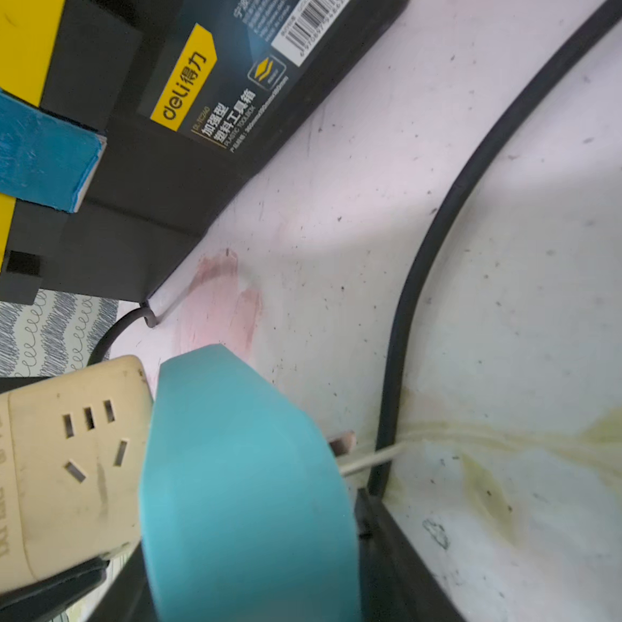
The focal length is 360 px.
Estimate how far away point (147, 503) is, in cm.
5.6
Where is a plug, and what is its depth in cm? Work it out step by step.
Location: (54, 438)
Edge pixels: (29, 384), (83, 561)
Apparent size = √((83 - 29)² + (561 - 384)²) = 185 px
Real size ≈ 5.5 cm
Distance = focal length × real size / apparent size = 360 × 5.5 / 185 = 10.7 cm
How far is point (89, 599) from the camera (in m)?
0.384
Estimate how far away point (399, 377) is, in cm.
14.7
